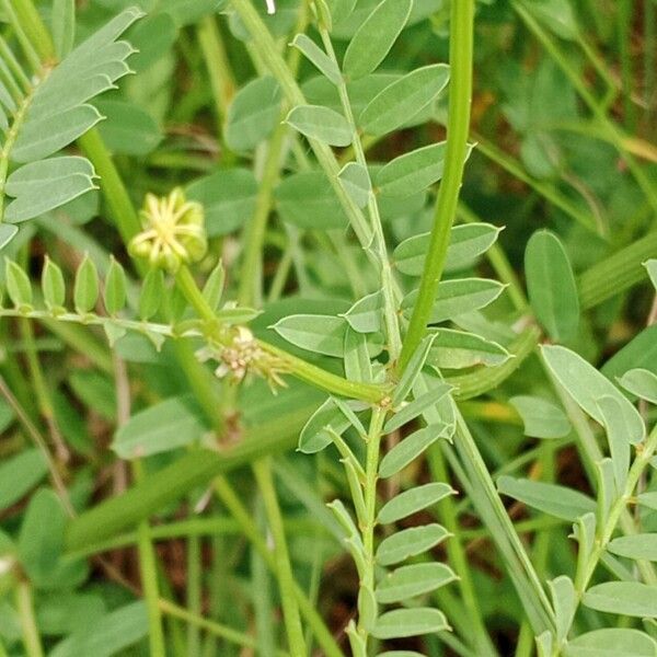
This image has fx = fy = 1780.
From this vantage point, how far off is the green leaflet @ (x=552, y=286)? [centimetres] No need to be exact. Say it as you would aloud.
thirty centimetres
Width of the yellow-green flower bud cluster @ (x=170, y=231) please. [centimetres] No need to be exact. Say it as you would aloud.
one centimetre
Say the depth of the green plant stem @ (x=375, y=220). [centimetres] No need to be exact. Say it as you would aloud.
twenty-six centimetres
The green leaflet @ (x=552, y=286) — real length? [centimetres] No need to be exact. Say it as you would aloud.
two centimetres
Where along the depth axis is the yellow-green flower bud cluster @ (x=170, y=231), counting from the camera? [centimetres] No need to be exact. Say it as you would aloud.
twenty-two centimetres
